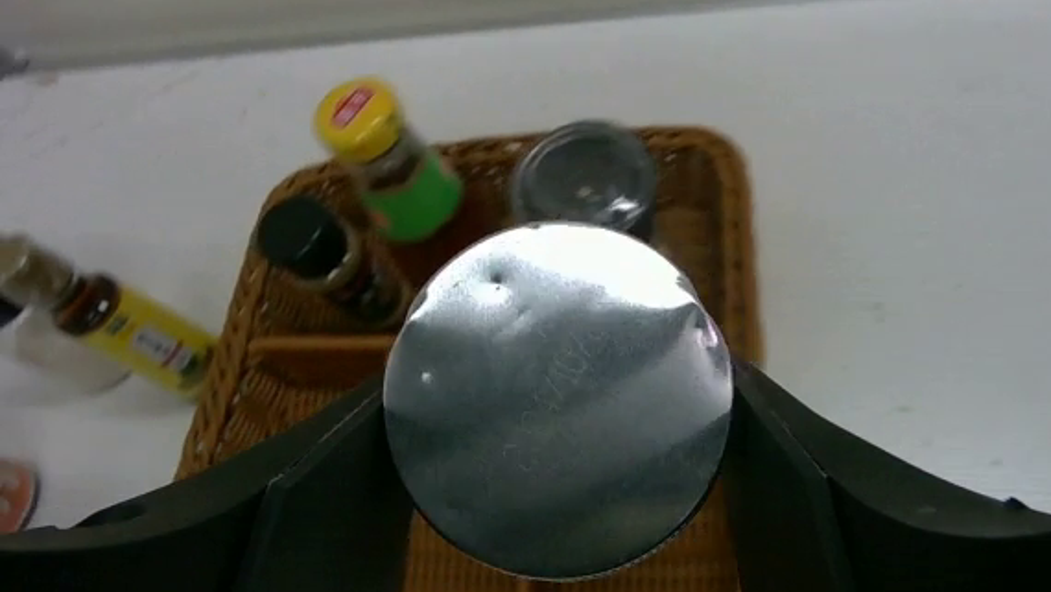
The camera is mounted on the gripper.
Operator: What is the distance between the camera and the white bottle? I need it in inches. Digits only.
Robot: 17.5
Operator: What's the grasp width for the silver-lidded jar at <559, 378>? I need it in inches. Digits only.
Robot: 2.2
